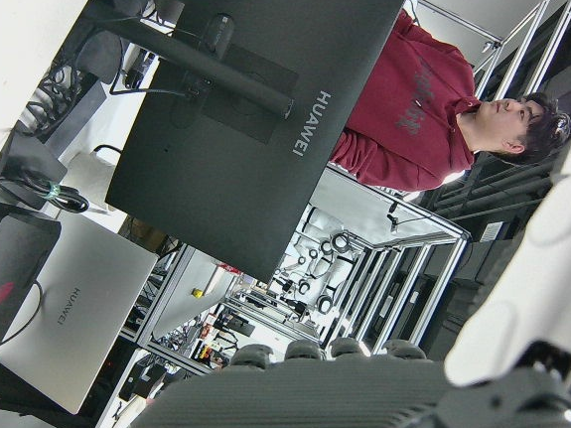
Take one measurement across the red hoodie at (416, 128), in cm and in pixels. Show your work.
True size ≈ 49.1 cm
Endpoints: (388, 186), (456, 47)
Apparent size = √((456 − 388)² + (186 − 47)²) = 155 px
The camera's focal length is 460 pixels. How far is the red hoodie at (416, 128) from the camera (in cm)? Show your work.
Distance = focal length × true size ÷ apparent size = 460 × 49.1 ÷ 155 = 145.7 cm
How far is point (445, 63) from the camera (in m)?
1.466
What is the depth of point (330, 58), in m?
0.722
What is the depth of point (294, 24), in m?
0.724
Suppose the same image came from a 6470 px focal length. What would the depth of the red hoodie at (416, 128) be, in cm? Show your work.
Distance = focal length × true size ÷ apparent size = 6470 × 49.1 ÷ 155 = 2049.5 cm
